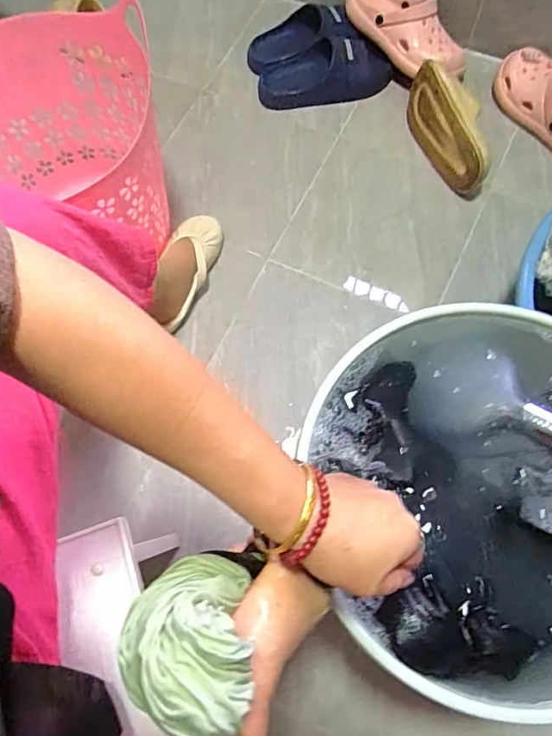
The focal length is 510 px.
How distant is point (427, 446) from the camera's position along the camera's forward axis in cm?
47.0

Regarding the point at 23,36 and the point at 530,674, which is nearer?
the point at 530,674

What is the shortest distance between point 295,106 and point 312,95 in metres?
0.040

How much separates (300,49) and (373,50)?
149mm

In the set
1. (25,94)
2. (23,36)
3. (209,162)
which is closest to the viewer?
(23,36)

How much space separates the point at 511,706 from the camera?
381 mm

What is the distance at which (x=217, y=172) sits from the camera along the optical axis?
3.314 feet

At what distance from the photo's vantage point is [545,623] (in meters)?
0.406

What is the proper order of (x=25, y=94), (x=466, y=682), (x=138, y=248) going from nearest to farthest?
(x=466, y=682) → (x=138, y=248) → (x=25, y=94)

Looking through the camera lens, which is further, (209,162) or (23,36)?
(209,162)

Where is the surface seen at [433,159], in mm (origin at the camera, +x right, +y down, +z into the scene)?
(299, -396, 974)

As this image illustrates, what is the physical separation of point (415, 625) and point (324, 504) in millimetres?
179

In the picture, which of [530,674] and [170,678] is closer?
[170,678]

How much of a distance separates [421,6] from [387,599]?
3.644ft

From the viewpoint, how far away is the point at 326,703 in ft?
2.198

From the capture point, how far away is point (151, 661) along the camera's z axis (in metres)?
0.253

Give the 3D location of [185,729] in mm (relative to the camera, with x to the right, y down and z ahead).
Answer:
(-43, 172, 237)

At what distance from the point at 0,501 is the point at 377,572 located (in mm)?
312

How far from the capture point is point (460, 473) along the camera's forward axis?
1.513ft

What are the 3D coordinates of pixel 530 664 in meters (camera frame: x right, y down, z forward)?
(0.200, 0.232, 0.394)

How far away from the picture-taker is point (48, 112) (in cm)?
88.2

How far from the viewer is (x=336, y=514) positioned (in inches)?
11.89

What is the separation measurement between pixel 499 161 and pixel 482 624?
0.885 metres
